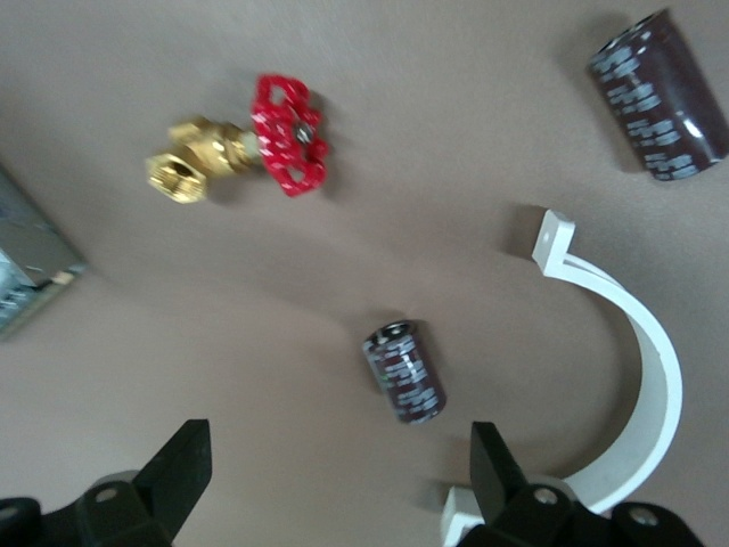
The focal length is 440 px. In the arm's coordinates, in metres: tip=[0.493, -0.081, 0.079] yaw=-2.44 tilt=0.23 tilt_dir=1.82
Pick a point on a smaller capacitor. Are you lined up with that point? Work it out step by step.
Smaller capacitor: pixel (406, 372)
Where the gripper would land: (365, 345)
Offset right in the picture ≈ 0.024 m
Offset up in the picture ≈ -0.003 m
Picture right, in the arm's axes = (cos(yaw), sin(yaw)) = (cos(-2.44), sin(-2.44)) = (-0.764, -0.645)
Picture up, in the arm's axes = (-sin(yaw), cos(yaw)) = (0.645, -0.764)
Move = offset right * picture right + offset up * picture up = 0.024 * (-0.764, -0.645) + (-0.003) * (0.645, -0.764) = (-0.020, -0.013) m
Target = tip + move = (0.493, -0.081) + (-0.020, -0.013) = (0.473, -0.094) m
Distance to move = sqrt((-0.020)^2 + (-0.013)^2) = 0.024 m
Lined up (within 0.02 m)? 0.024 >= 0.02, so no
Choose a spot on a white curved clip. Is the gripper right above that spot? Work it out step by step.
White curved clip: pixel (660, 388)
Where the gripper would land: (365, 345)
Offset right in the picture ≈ 0.148 m
Offset up in the picture ≈ -0.010 m
Picture right, in the arm's axes = (cos(yaw), sin(yaw)) = (cos(-2.44), sin(-2.44)) = (-0.764, -0.645)
Picture up, in the arm's axes = (-sin(yaw), cos(yaw)) = (0.645, -0.764)
Move = offset right * picture right + offset up * picture up = 0.148 * (-0.764, -0.645) + (-0.010) * (0.645, -0.764) = (-0.120, -0.088) m
Target = tip + move = (0.493, -0.081) + (-0.120, -0.088) = (0.373, -0.169) m
Distance to move = sqrt((-0.120)^2 + (-0.088)^2) = 0.149 m
Lined up (within 0.02 m)? 0.149 >= 0.02, so no
